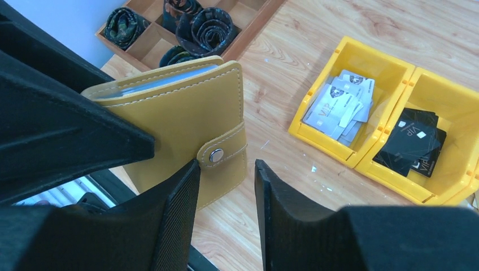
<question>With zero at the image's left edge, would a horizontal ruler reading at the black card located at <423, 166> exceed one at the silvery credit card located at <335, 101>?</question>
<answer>yes</answer>
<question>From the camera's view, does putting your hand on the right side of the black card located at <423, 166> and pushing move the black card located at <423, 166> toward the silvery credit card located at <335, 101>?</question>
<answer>yes</answer>
